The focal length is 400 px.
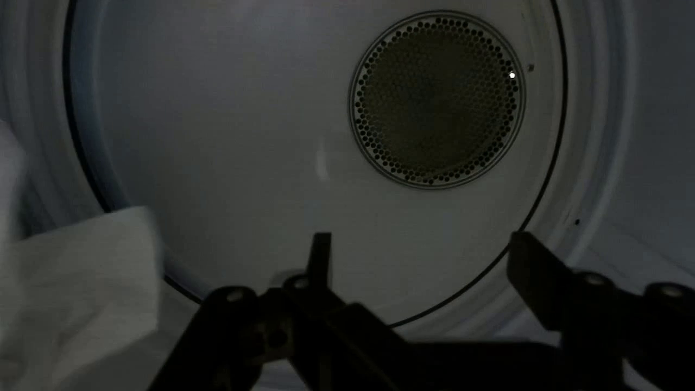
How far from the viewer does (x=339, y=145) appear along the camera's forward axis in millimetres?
490

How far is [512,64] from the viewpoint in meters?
0.444

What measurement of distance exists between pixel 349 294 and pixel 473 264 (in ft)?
0.536

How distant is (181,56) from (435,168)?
12.51 inches

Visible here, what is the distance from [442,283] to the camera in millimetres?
513

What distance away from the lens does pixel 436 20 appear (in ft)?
1.443

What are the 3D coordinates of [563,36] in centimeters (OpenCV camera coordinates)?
(22.1, -16.8, 41.3)

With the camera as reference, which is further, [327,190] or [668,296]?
[327,190]

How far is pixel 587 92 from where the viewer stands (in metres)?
0.421

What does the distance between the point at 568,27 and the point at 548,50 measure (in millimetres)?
28

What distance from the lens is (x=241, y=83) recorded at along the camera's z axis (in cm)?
45.2

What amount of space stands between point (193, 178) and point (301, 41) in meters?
0.201

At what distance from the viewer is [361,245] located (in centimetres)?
51.7

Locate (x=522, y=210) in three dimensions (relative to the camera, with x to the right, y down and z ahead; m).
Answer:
(0.209, 0.016, 0.483)

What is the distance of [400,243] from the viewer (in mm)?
516

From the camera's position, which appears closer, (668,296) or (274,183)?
(668,296)

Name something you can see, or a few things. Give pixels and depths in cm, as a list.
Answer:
- round perforated vent (434, 101): 47.0 cm
- dim back wall (216, 136): 46.4 cm
- drum (602, 98): 41.1 cm
